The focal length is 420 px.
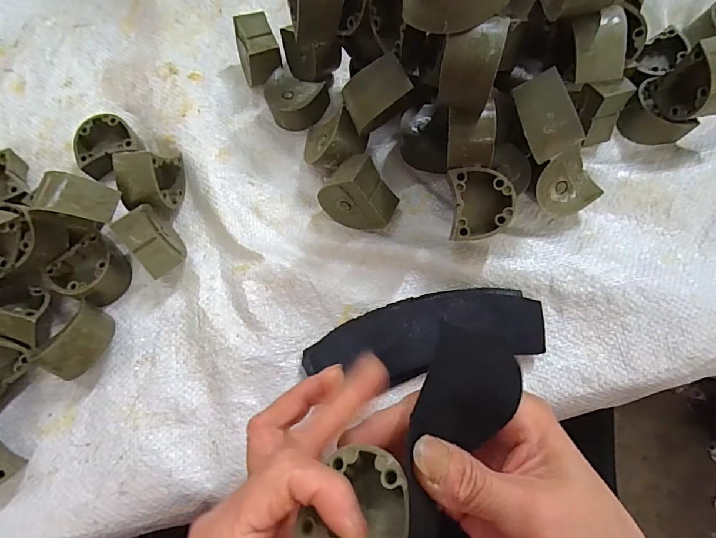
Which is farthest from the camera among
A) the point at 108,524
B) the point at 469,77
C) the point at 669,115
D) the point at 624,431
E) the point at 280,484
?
the point at 624,431

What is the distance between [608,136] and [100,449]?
41.8 centimetres

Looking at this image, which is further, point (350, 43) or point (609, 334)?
point (350, 43)

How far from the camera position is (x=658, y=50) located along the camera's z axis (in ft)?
1.106

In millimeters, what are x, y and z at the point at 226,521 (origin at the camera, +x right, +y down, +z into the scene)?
(-47, 90, 151)

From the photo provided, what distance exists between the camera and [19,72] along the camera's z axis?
375 millimetres

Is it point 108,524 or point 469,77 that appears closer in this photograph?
point 469,77

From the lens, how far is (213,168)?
1.044 ft

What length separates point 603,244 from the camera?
0.299 meters

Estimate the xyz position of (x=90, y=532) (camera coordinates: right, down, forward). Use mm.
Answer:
(-160, 157, 253)

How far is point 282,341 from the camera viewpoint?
11.02 inches

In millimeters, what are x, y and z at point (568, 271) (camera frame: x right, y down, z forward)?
(140, 2, 283)

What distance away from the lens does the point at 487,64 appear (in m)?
0.206

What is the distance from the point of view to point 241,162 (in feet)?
1.085

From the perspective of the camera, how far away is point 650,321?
0.276 m

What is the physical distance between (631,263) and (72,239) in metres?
0.389

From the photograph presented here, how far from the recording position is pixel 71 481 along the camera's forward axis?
260mm

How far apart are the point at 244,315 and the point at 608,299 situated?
9.52 inches

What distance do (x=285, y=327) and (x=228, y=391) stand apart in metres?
0.054

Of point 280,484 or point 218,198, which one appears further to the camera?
point 218,198

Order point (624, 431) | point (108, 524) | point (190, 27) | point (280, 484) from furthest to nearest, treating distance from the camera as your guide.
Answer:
point (624, 431), point (190, 27), point (108, 524), point (280, 484)

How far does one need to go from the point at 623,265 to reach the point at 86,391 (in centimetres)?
36.8

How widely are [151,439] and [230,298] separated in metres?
0.100
